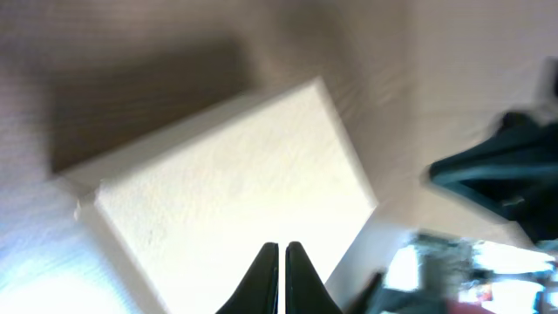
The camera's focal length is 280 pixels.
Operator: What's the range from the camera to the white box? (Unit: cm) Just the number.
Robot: 15.4
